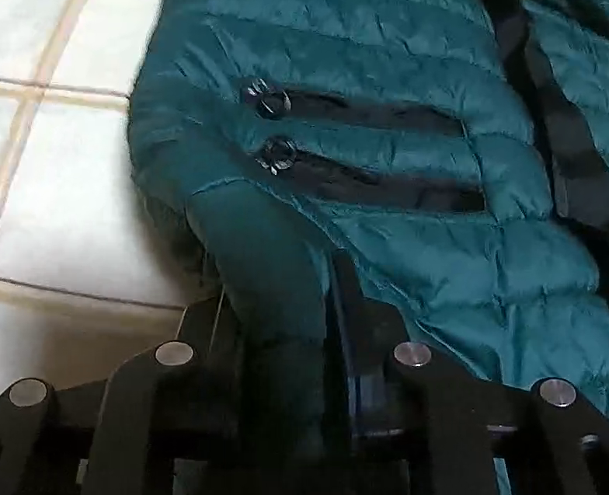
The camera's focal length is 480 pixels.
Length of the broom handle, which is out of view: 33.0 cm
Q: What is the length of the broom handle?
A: 33.0 cm
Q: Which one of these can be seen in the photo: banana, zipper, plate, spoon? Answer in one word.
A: Zipper
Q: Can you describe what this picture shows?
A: A black gripper is positioned around part of a teal puffy quilted garment lying on a pale tiled surface.
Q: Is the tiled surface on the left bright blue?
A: No, it's whitish.
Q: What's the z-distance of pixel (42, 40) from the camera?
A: 20.6 cm.
